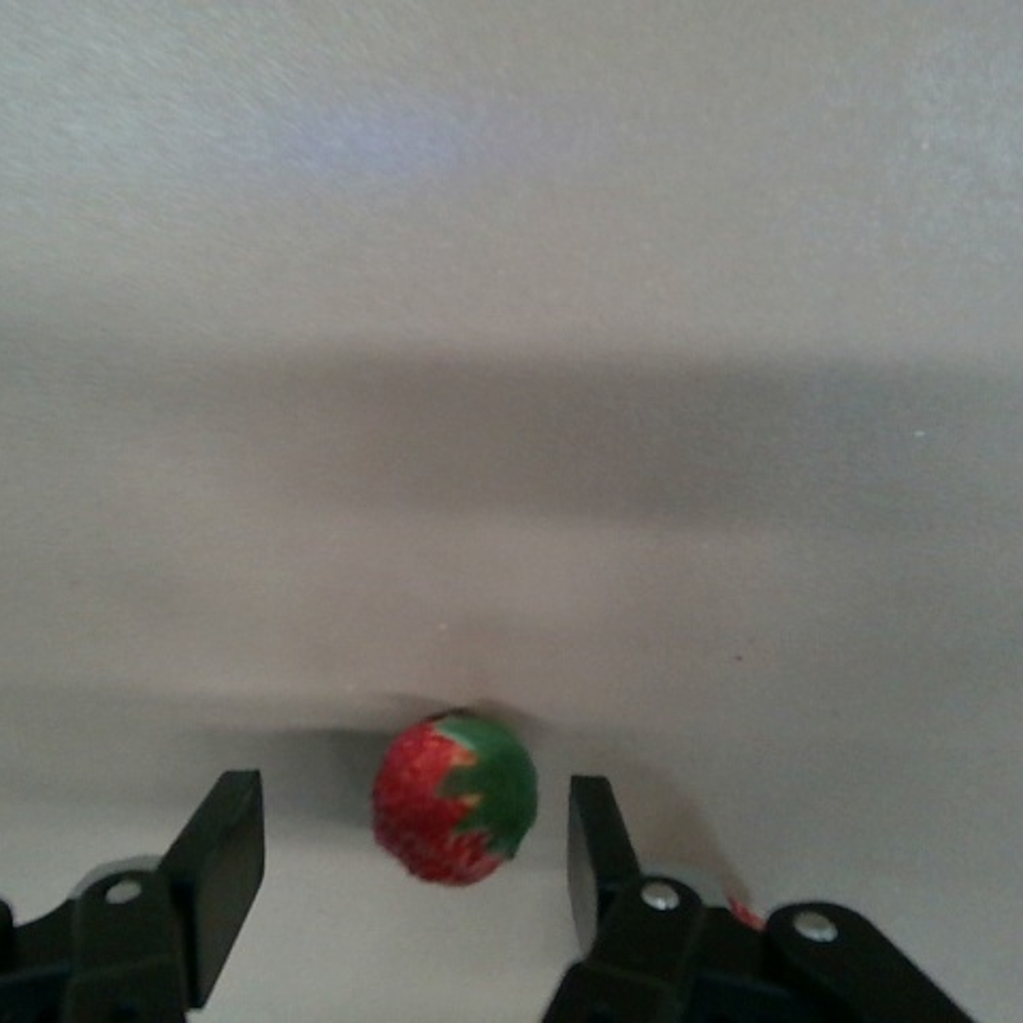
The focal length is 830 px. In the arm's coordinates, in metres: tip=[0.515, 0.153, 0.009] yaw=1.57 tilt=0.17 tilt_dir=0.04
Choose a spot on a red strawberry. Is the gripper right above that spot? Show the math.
Red strawberry: pixel (457, 776)
Going straight down, the gripper lands at: (419, 815)
Error right in the picture ≈ 0.008 m
Error up in the picture ≈ 0.013 m
Picture right, in the arm's axes = (cos(yaw), sin(yaw)) = (cos(1.57), sin(1.57)) = (0.001, 1.000)
Picture up, in the arm's axes = (-sin(yaw), cos(yaw)) = (-1.000, 0.001)
Move = error right × picture right + error up × picture up = 0.008 × (0.001, 1.000) + 0.013 × (-1.000, 0.001) = (-0.013, 0.008) m
Goal = tip + move = (0.515, 0.153) + (-0.013, 0.008) = (0.502, 0.161) m
Length of the move = √((-0.013)² + 0.008²) = 0.015 m
Lined up (within 0.02 m)? 0.015 < 0.02, so yes
